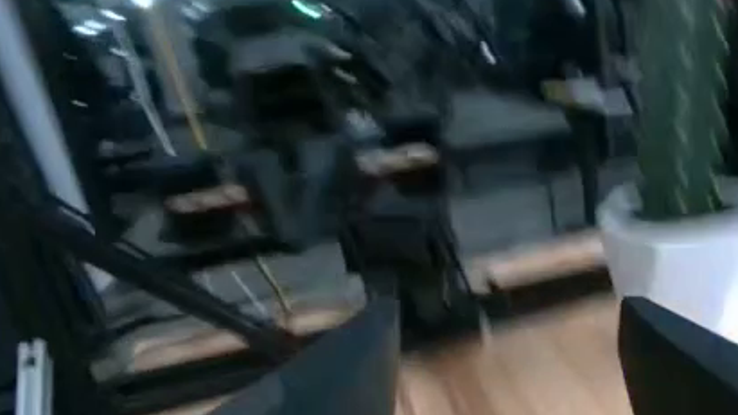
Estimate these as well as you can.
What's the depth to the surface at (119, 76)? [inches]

142.9 inches.

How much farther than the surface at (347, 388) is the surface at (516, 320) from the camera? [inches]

21.8 inches.

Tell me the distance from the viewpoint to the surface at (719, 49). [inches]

17.3 inches.

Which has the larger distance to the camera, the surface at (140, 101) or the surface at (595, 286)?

The surface at (140, 101).

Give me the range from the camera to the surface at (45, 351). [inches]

23.6 inches.

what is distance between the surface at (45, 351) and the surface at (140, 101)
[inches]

130.0 inches.

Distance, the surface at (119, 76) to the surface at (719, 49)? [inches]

144.5 inches.

